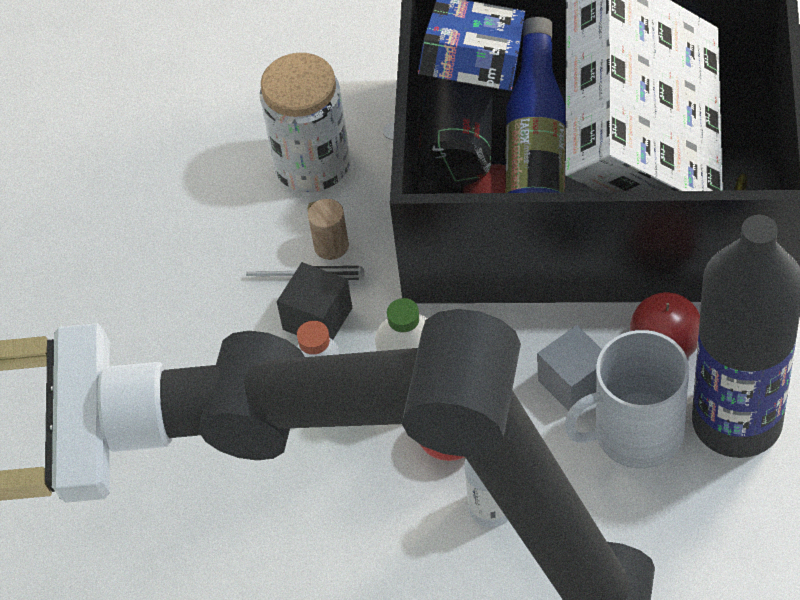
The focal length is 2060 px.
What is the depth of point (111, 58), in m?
2.319
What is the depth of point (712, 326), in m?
1.817
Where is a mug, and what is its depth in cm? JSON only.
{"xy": [637, 381], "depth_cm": 199.6}
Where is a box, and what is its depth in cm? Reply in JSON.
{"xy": [472, 43], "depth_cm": 198.2}
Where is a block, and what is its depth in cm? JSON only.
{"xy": [569, 366], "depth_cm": 198.2}
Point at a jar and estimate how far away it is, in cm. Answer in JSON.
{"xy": [305, 122], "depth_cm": 208.8}
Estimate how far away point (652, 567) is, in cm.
169.7
